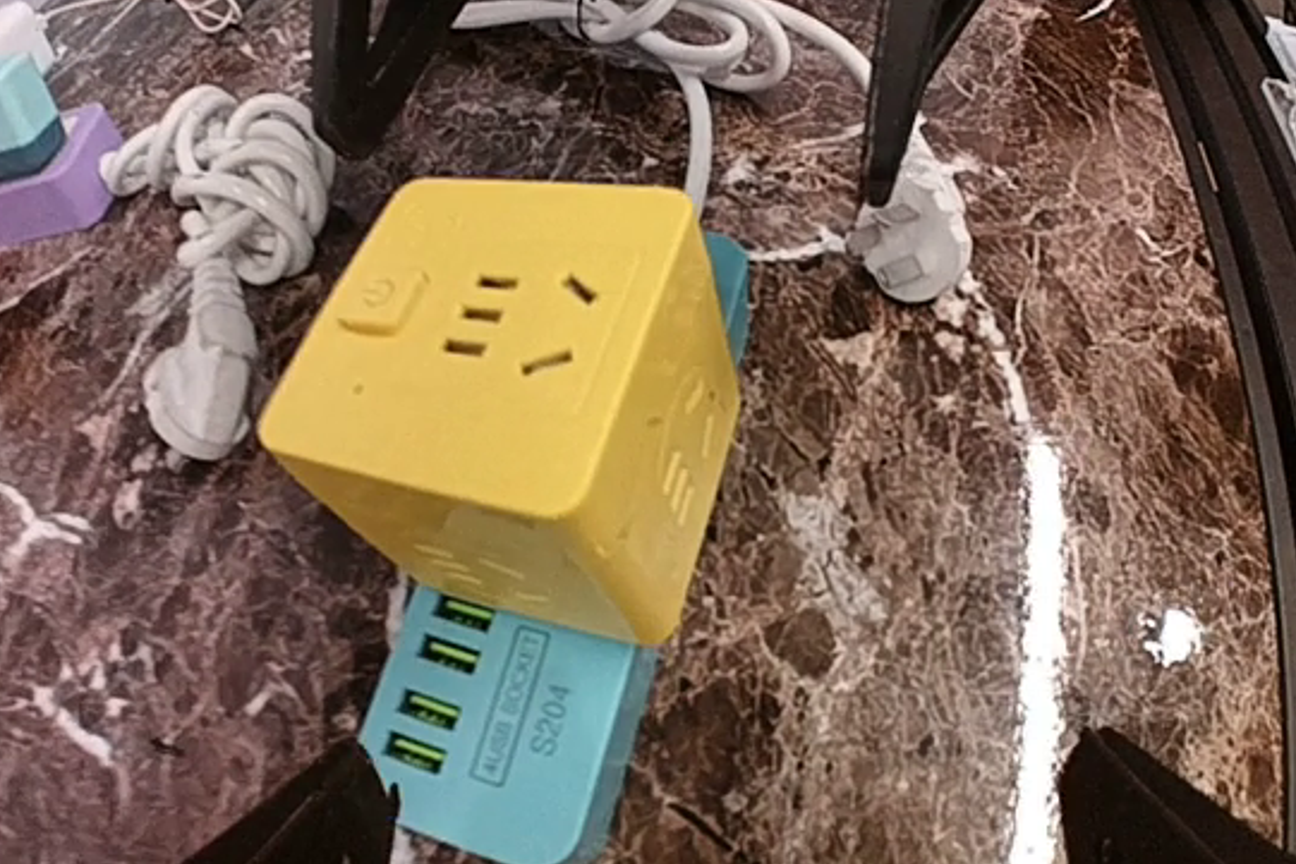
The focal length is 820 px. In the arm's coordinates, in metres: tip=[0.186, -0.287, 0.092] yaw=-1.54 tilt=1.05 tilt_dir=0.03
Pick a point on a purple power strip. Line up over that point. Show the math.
Purple power strip: pixel (51, 202)
Going straight down, the gripper lands at: (731, 830)
Offset right in the image: about -0.273 m
Offset up in the image: about 0.197 m
Image right, in the arm's axes = (cos(yaw), sin(yaw)) = (cos(-1.54), sin(-1.54)) = (0.031, -1.000)
Image up, in the arm's axes = (-sin(yaw), cos(yaw)) = (1.000, 0.031)
Move = offset right * image right + offset up * image up = -0.273 * (0.031, -1.000) + 0.197 * (1.000, 0.031) = (0.189, 0.279) m
Goal = tip + move = (0.186, -0.287) + (0.189, 0.279) = (0.375, -0.008) m
Length of the move = sqrt(0.189^2 + 0.279^2) = 0.337 m
Lined up before the move (within 0.02 m)? 0.337 >= 0.02, so no
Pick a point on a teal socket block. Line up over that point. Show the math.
Teal socket block: pixel (15, 135)
Going straight down, the gripper lands at: (731, 830)
Offset right in the image: about -0.274 m
Offset up in the image: about 0.201 m
Image right, in the arm's axes = (cos(yaw), sin(yaw)) = (cos(-1.54), sin(-1.54)) = (0.031, -1.000)
Image up, in the arm's axes = (-sin(yaw), cos(yaw)) = (1.000, 0.031)
Move = offset right * image right + offset up * image up = -0.274 * (0.031, -1.000) + 0.201 * (1.000, 0.031) = (0.193, 0.280) m
Goal = tip + move = (0.186, -0.287) + (0.193, 0.280) = (0.379, -0.007) m
Length of the move = sqrt(0.193^2 + 0.280^2) = 0.340 m
Lined up before the move (within 0.02 m)? 0.340 >= 0.02, so no
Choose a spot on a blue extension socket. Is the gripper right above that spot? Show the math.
Blue extension socket: pixel (504, 716)
Going straight down, the gripper lands at: (731, 830)
Offset right in the image: about -0.043 m
Offset up in the image: about 0.019 m
Image right, in the arm's axes = (cos(yaw), sin(yaw)) = (cos(-1.54), sin(-1.54)) = (0.031, -1.000)
Image up, in the arm's axes = (-sin(yaw), cos(yaw)) = (1.000, 0.031)
Move = offset right * image right + offset up * image up = -0.043 * (0.031, -1.000) + 0.019 * (1.000, 0.031) = (0.018, 0.044) m
Goal = tip + move = (0.186, -0.287) + (0.018, 0.044) = (0.204, -0.243) m
Length of the move = sqrt(0.018^2 + 0.044^2) = 0.048 m
Lined up (within 0.02 m)? 0.048 >= 0.02, so no
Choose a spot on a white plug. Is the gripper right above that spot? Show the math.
White plug: pixel (195, 381)
Going straight down, the gripper lands at: (731, 830)
Offset right in the image: about -0.142 m
Offset up in the image: about 0.099 m
Image right, in the arm's axes = (cos(yaw), sin(yaw)) = (cos(-1.54), sin(-1.54)) = (0.031, -1.000)
Image up, in the arm's axes = (-sin(yaw), cos(yaw)) = (1.000, 0.031)
Move = offset right * image right + offset up * image up = -0.142 * (0.031, -1.000) + 0.099 * (1.000, 0.031) = (0.095, 0.145) m
Goal = tip + move = (0.186, -0.287) + (0.095, 0.145) = (0.281, -0.142) m
Length of the move = sqrt(0.095^2 + 0.145^2) = 0.173 m
Lined up (within 0.02 m)? 0.173 >= 0.02, so no
